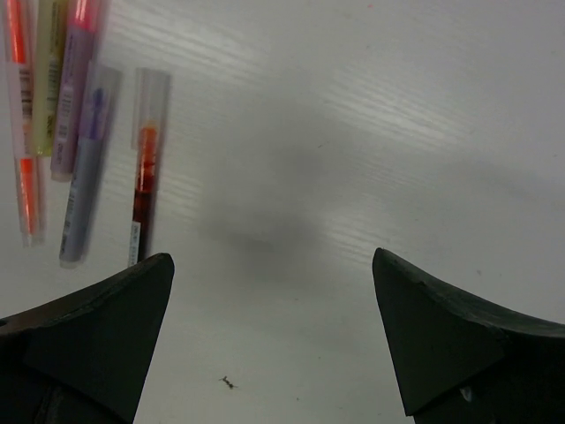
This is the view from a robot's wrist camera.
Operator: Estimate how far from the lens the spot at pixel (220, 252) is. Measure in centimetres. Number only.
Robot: 21.5
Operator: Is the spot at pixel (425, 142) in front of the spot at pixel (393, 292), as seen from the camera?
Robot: Nope
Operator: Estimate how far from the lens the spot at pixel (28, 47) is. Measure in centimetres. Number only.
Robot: 17.6
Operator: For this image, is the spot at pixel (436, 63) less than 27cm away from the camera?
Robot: Yep
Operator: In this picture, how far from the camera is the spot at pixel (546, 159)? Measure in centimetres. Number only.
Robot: 20.6
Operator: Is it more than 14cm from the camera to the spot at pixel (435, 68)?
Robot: Yep
